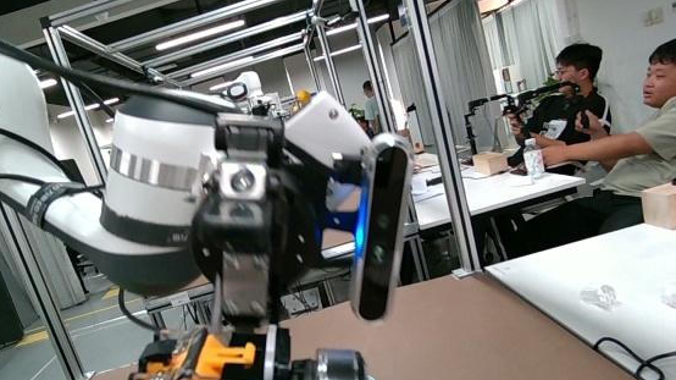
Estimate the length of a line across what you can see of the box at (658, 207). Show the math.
Physical size ~ 10.6 cm
Edge pixels: (658, 186), (658, 225)
Size in pixels = 225 - 186 = 39 px
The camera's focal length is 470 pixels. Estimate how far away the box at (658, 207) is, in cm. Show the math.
Depth = focal length * physical size / size in pixels = 470 * 10.6 / 39 = 127.7 cm
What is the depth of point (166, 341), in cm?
14.6
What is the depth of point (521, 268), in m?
1.246
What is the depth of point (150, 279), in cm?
36.3
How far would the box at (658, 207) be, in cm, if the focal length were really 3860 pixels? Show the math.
Depth = focal length * physical size / size in pixels = 3860 * 10.6 / 39 = 1049.1 cm
